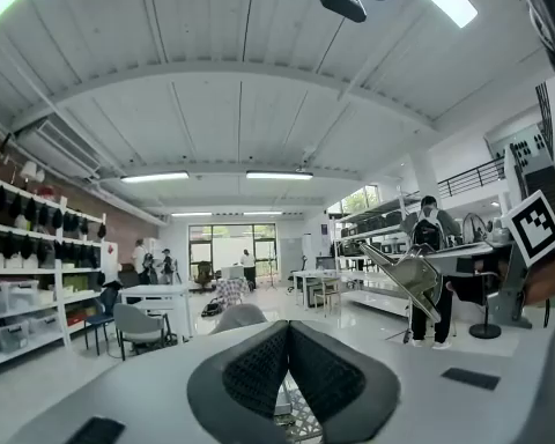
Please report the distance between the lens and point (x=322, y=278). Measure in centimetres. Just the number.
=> 331.7
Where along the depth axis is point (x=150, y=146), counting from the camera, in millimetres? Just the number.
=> 2361
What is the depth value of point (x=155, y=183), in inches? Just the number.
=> 140.8
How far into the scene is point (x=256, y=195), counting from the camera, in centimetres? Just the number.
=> 492.7
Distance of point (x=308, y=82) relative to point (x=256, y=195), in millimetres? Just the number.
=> 3666
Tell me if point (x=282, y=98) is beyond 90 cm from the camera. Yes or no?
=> yes
